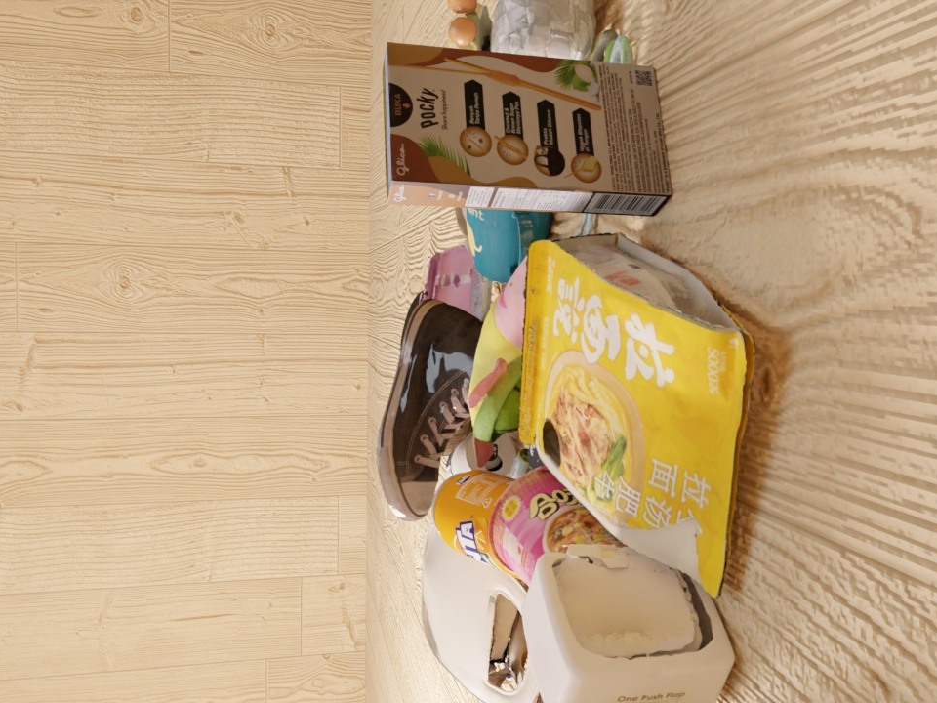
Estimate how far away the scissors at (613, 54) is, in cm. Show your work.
Edge pixels: (611, 28), (595, 232)
Real span across the line of sight ≈ 16.5 cm
Apparent span = √((611 − 595)² + (232 − 28)²) = 205 px
Focal length ≈ 900 px
Distance from the camera = focal length × real span ÷ apparent span = 900 × 16.5 ÷ 205 = 72.4 cm
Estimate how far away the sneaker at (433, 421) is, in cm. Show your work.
Edge pixels: (451, 304), (401, 518)
Real span across the line of sight ≈ 22.8 cm
Apparent span = √((451 − 401)² + (518 − 304)²) = 220 px
Distance from the camera = focal length × real span ÷ apparent span = 900 × 22.8 ÷ 220 = 93.3 cm
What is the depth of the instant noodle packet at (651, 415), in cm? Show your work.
Edge pixels: (534, 243), (717, 594)
Real span across the line of sight ≈ 25.2 cm
Apparent span = √((717 − 534)² + (594 − 243)²) = 396 px
Distance from the camera = focal length × real span ÷ apparent span = 900 × 25.2 ÷ 396 = 57.3 cm
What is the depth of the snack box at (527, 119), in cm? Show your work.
Edge pixels: (384, 123), (665, 139)
Real span across the line of sight ≈ 18.9 cm
Apparent span = √((665 − 384)² + (139 − 123)²) = 281 px
Distance from the camera = focal length × real span ÷ apparent span = 900 × 18.9 ÷ 281 = 60.5 cm
